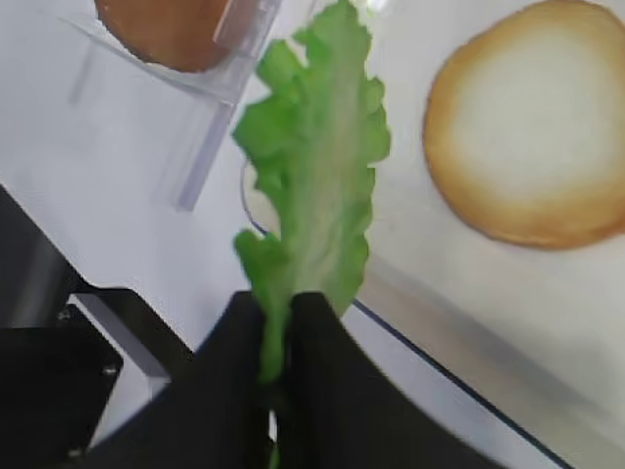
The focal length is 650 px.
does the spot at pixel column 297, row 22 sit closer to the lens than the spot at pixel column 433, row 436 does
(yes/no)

no

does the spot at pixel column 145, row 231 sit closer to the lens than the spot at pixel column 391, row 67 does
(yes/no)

no

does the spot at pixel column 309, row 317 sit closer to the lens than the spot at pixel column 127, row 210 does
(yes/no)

yes

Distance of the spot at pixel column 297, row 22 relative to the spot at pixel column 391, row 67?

76 millimetres

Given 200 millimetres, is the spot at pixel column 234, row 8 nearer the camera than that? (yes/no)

no

